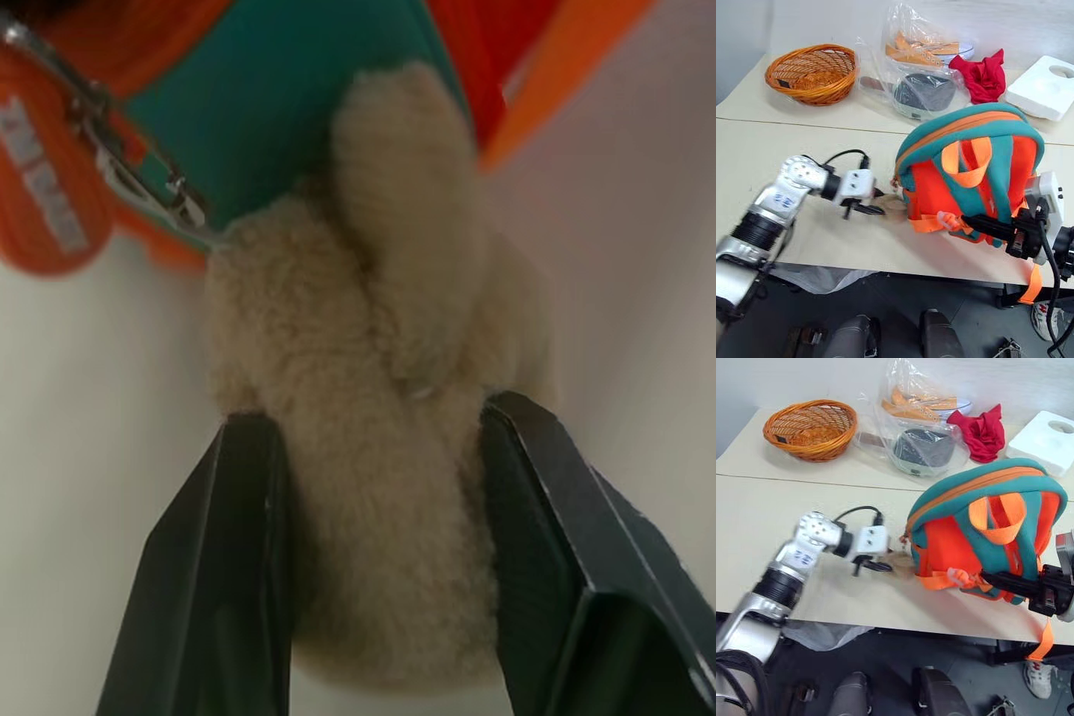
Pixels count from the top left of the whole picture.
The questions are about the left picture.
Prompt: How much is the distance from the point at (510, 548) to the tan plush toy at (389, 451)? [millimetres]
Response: 18 millimetres

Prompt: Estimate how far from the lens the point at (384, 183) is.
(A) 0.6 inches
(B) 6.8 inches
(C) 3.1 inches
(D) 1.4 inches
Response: C

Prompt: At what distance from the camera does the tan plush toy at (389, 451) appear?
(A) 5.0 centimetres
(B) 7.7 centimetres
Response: B

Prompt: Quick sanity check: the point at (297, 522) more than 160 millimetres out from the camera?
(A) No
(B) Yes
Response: A

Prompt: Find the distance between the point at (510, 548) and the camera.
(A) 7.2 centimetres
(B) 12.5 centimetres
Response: A

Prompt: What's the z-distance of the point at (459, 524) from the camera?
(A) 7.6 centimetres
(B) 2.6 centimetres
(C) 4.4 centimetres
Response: A

